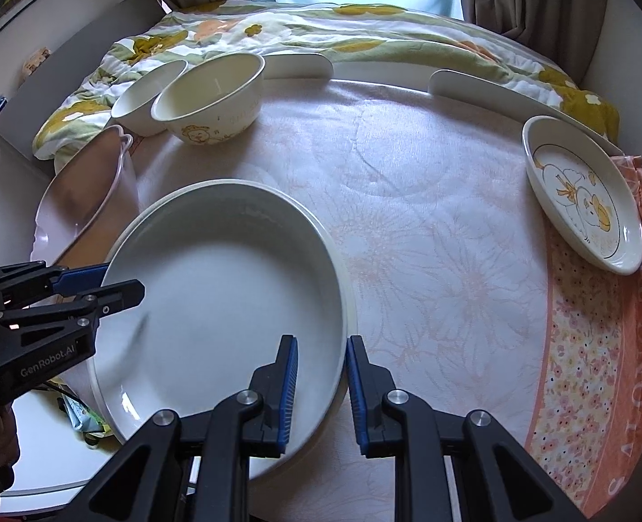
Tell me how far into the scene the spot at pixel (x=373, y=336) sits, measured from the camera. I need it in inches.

6.2 inches.

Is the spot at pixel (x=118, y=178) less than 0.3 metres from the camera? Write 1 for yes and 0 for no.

1

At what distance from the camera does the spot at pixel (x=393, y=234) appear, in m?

0.182 metres.

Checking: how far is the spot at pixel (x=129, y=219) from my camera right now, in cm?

19.1 centimetres.

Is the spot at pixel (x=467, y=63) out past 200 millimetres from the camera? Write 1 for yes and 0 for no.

1

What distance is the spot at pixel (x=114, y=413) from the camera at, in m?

0.109 metres.

